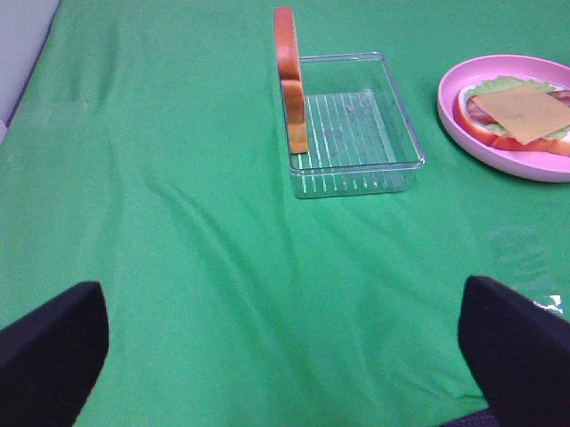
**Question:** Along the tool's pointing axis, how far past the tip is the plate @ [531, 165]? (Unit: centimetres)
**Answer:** Still 32 cm.

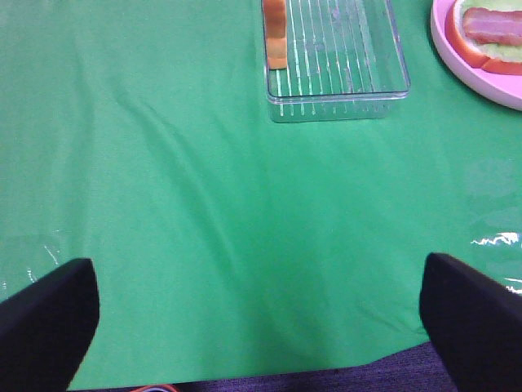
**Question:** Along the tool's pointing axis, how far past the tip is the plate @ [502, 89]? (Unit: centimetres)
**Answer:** Still 29 cm.

